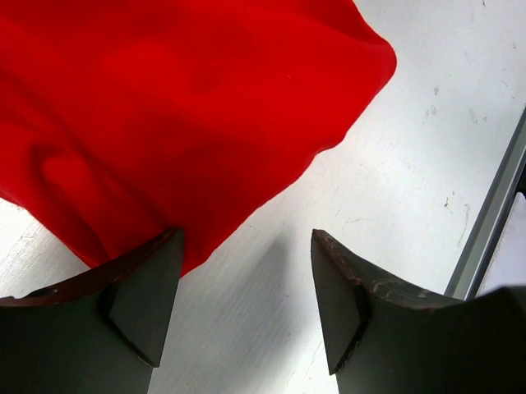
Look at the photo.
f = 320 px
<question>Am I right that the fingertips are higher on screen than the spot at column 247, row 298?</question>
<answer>yes</answer>
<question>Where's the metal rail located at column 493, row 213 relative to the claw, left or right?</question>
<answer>right</answer>
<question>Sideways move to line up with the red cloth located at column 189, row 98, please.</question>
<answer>1.0 inches to the left</answer>
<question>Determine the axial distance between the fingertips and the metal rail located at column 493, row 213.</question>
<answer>3.5 inches</answer>
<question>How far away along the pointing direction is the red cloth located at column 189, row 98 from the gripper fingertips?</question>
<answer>1.7 inches</answer>
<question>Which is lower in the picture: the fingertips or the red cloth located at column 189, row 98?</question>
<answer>the fingertips</answer>
